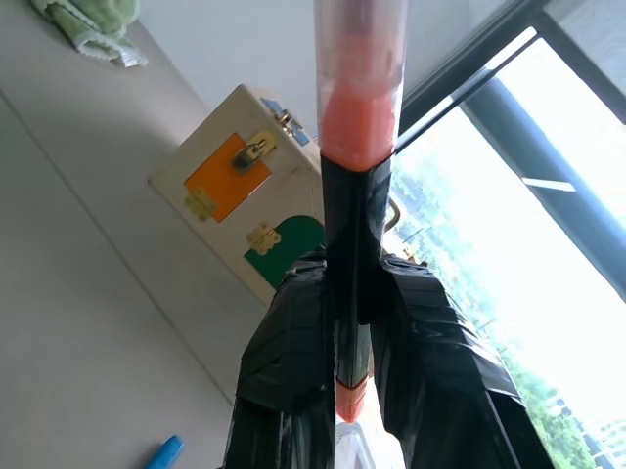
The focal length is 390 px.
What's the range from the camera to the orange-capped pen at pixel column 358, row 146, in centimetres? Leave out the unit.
6.4

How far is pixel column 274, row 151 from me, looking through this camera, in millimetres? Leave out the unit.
326

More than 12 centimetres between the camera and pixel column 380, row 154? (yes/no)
No.

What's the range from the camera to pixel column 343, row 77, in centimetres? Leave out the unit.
6.0

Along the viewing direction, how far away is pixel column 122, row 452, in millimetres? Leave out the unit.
190

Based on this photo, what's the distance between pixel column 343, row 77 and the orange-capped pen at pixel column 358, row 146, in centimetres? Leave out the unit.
1.1

